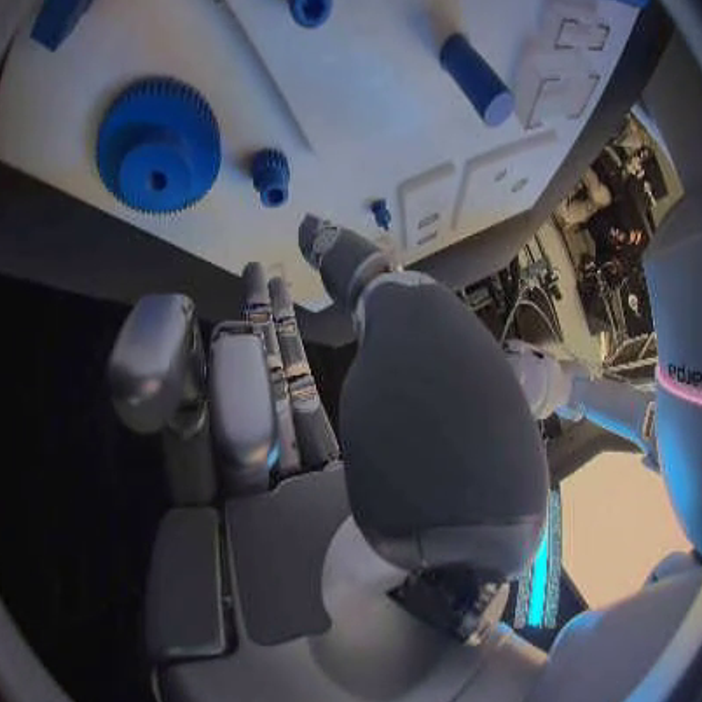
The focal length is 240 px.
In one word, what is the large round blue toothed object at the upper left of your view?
Gear
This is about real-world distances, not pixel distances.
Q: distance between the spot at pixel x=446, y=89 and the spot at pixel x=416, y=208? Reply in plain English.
My estimate is 10.8 centimeters.
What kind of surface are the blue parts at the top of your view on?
A pale, flat board
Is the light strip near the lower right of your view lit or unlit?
Lit
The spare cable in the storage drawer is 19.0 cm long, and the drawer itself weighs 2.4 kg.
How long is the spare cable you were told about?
The spare cable is 19.0 cm long.
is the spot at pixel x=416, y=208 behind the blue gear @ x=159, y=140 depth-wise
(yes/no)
Yes
